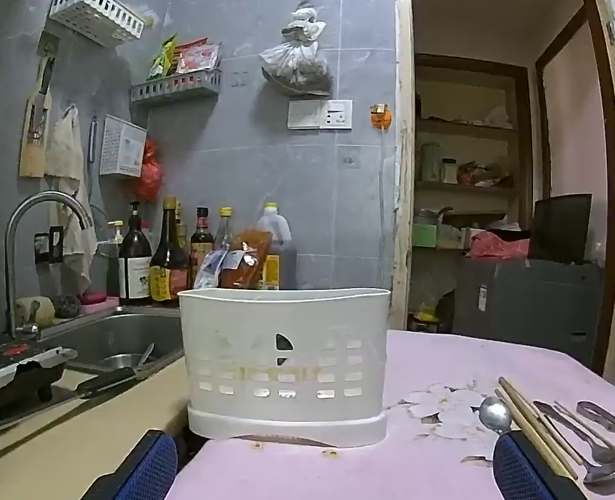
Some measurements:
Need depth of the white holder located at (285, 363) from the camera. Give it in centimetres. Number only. 30.4
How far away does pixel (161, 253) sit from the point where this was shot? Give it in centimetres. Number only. 90.7
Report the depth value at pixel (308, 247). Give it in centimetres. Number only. 104.2
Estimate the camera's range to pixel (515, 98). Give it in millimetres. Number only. 2033
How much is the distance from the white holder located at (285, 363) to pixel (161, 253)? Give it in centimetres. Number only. 69.6
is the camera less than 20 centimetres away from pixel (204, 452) no
